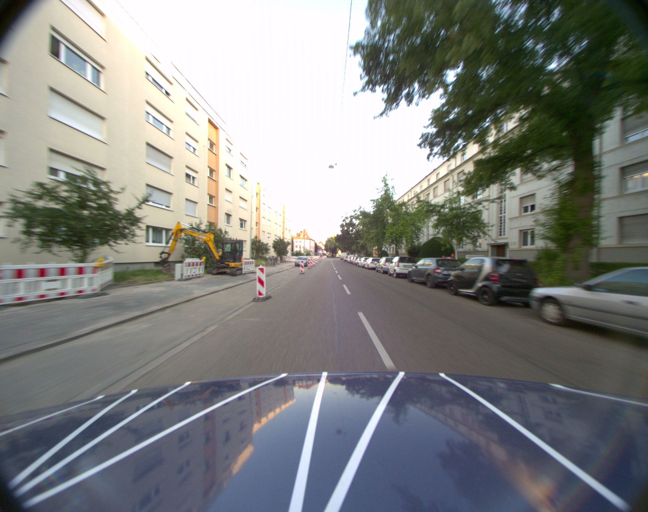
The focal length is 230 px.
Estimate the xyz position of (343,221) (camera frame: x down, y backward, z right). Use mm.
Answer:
(-9638, -59512, 4824)

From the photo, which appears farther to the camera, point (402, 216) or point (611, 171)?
point (402, 216)

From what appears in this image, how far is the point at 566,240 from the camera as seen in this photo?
8.93 m

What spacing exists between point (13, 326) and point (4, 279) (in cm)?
167

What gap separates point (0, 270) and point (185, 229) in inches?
356

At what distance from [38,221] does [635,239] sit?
92.1 ft

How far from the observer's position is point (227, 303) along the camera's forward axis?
8.11 meters

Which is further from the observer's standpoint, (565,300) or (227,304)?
(227,304)

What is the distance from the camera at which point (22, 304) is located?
236 inches

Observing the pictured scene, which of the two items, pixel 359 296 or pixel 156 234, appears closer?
pixel 359 296

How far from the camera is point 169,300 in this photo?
26.2ft

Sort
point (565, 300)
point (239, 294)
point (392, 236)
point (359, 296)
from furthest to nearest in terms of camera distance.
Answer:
point (392, 236) → point (239, 294) → point (359, 296) → point (565, 300)

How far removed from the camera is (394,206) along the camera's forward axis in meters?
30.6

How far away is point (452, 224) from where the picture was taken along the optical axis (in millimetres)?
17257

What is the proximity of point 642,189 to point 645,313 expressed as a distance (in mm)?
17243

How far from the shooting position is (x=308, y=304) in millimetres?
7959

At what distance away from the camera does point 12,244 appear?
9057 millimetres

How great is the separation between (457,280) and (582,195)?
565 cm

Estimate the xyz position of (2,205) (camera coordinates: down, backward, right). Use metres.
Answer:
(-2.03, -8.79, -12.48)

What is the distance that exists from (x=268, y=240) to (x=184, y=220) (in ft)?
94.0

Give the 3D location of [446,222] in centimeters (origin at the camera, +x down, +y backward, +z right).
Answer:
(-294, -1835, 978)

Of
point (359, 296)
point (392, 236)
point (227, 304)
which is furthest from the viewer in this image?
point (392, 236)

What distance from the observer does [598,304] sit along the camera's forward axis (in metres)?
4.14
